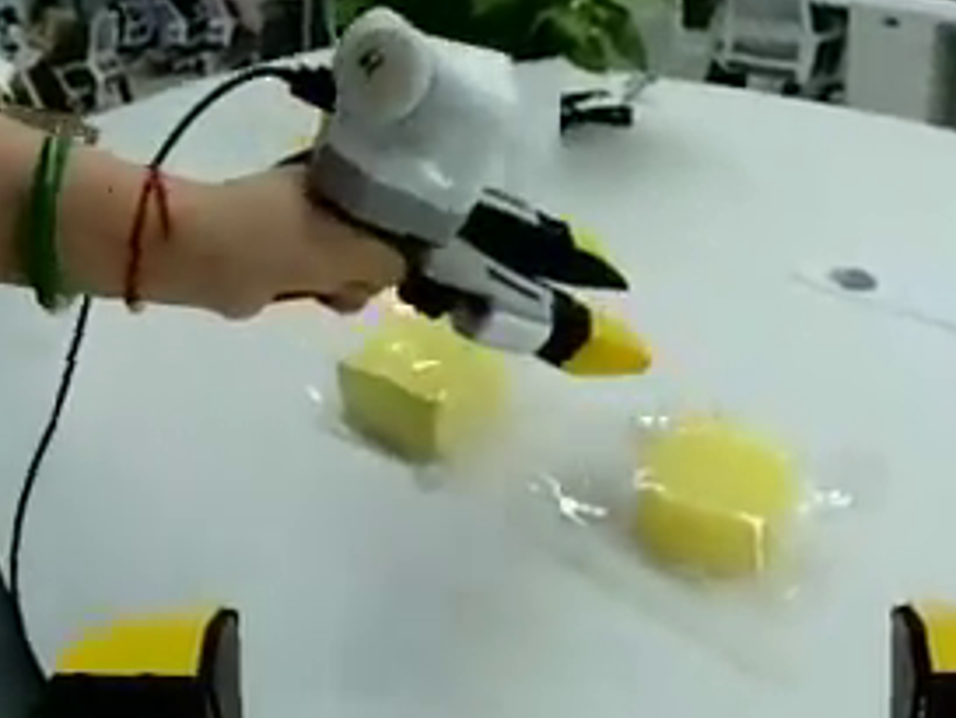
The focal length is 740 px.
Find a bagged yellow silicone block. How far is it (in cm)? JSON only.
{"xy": [425, 390], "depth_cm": 39.6}
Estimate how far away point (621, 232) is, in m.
0.681
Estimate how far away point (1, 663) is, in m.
0.253
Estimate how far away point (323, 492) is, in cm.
38.2
